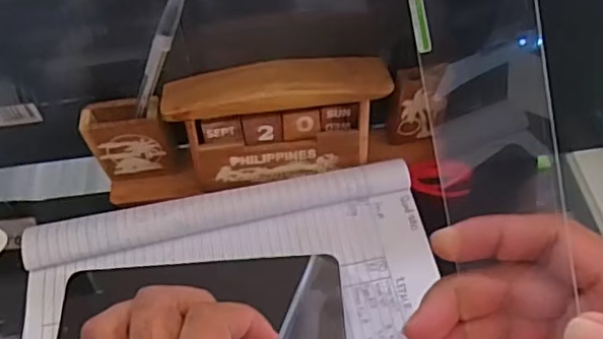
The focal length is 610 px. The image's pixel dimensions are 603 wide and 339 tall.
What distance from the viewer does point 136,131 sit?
386mm

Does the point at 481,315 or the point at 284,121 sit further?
the point at 284,121

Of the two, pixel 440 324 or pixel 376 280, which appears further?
pixel 376 280

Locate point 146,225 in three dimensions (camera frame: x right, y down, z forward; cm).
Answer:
(-9.8, 3.6, 39.0)

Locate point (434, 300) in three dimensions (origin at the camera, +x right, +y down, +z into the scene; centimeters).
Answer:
(5.5, 5.4, 25.3)

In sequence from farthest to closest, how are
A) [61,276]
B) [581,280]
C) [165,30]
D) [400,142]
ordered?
1. [400,142]
2. [61,276]
3. [165,30]
4. [581,280]

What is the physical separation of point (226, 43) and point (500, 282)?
21.8 centimetres

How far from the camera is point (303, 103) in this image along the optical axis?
0.38 m

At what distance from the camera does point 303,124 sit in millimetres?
392

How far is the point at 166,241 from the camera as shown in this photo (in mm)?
391

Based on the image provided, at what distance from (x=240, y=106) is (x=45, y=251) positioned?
0.15 meters

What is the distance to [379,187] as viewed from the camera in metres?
0.40

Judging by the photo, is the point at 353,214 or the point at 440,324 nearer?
the point at 440,324

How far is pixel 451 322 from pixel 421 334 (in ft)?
0.04

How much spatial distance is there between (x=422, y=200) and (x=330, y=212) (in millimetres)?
76

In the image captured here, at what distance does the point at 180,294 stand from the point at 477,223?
0.14 metres

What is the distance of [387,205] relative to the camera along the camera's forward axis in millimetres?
398

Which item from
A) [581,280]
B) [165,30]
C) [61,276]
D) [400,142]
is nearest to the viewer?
[581,280]

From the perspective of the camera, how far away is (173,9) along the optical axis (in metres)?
0.33

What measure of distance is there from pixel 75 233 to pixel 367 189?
189mm

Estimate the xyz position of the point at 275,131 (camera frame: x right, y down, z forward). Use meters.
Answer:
(-0.017, -0.024, 0.393)

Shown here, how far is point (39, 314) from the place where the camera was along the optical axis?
1.223ft

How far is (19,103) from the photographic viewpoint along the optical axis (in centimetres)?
39.6
